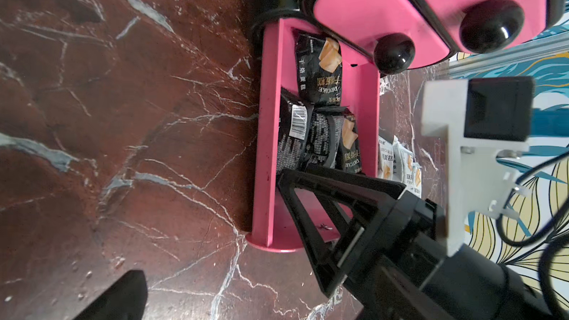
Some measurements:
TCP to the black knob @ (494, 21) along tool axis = 0.101 meters
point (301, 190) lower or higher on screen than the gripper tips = Higher
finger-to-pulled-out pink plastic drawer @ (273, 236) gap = 0.099 meters
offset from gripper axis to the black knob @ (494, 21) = Right by 0.144 meters and up by 0.084 meters
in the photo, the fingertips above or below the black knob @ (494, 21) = Below
